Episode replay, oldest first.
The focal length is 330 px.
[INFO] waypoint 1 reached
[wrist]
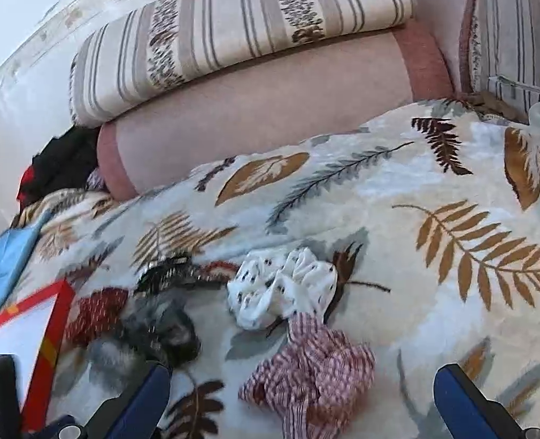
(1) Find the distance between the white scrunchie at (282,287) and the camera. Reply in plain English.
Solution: Relative to the camera, the white scrunchie at (282,287) sits at a depth of 25.1 cm.
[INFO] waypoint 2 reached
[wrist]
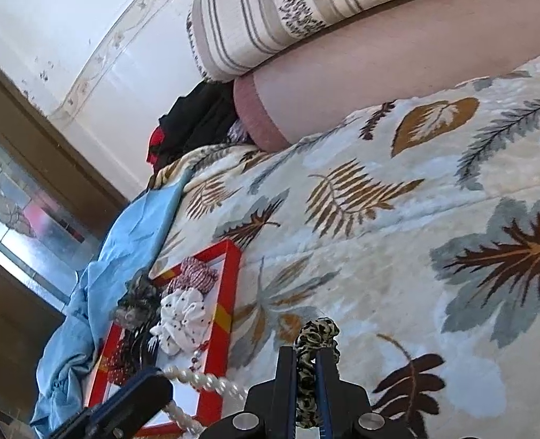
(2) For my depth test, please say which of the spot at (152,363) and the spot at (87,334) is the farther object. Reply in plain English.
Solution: In this photo, of the spot at (152,363) and the spot at (87,334), the more distant one is the spot at (87,334).
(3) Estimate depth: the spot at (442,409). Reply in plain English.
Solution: The camera is separated from the spot at (442,409) by 16.8 cm.
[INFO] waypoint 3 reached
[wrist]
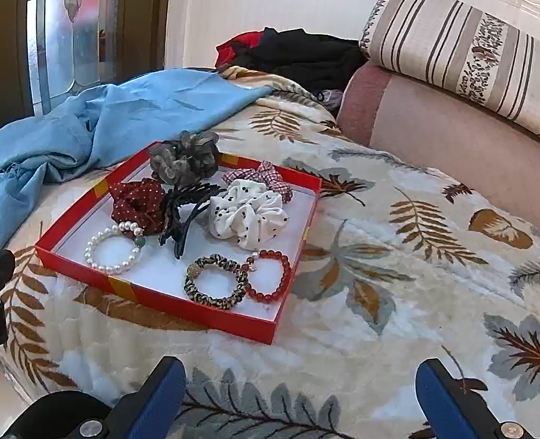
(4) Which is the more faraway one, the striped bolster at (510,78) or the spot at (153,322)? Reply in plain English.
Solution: Of the two, the striped bolster at (510,78) and the spot at (153,322), the farther is the striped bolster at (510,78).
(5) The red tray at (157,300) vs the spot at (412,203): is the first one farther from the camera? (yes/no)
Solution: No.
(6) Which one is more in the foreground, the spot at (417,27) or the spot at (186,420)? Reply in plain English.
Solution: For the spot at (417,27) versus the spot at (186,420), closer to the camera is the spot at (186,420).
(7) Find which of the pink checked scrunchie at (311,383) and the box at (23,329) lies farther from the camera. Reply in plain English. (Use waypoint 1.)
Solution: Of the pink checked scrunchie at (311,383) and the box at (23,329), the more distant from the viewpoint is the box.
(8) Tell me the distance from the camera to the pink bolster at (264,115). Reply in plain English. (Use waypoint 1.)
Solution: The distance from the camera to the pink bolster at (264,115) is 62.0 cm.
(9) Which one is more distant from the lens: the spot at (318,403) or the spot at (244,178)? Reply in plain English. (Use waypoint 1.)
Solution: Between the spot at (318,403) and the spot at (244,178), the more distant from the lens is the spot at (244,178).
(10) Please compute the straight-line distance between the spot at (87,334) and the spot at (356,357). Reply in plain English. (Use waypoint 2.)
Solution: Taking depth into account, the spot at (87,334) and the spot at (356,357) are 53.2 cm apart.
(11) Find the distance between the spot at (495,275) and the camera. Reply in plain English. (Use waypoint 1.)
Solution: The spot at (495,275) sits 21.5 cm from the camera.
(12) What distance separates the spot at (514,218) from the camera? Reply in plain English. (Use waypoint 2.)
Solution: In camera coordinates, the spot at (514,218) has a depth of 23.7 cm.
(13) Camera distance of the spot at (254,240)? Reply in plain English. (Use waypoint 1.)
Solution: The spot at (254,240) is at a depth of 37.0 cm.
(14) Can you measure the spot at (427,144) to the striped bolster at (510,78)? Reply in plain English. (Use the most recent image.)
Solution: The actual distance between the spot at (427,144) and the striped bolster at (510,78) is close to 24.5 cm.
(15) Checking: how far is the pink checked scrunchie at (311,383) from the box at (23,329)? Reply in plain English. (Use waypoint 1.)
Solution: A straight line from the pink checked scrunchie at (311,383) to the box at (23,329) would be 45.5 cm long.
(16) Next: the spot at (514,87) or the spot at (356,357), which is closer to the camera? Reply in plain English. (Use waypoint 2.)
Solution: Of the two, the spot at (514,87) and the spot at (356,357), the one nearest the camera is the spot at (356,357).
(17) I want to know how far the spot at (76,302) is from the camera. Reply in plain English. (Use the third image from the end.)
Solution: The estimated depth of the spot at (76,302) from the camera is 39.6 cm.
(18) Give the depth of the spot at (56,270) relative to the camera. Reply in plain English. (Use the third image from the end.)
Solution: The spot at (56,270) sits 50.8 cm from the camera.
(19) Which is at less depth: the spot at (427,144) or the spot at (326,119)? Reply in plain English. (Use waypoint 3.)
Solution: Weighing the spot at (427,144) against the spot at (326,119) for camera distance, the nearer is the spot at (427,144).
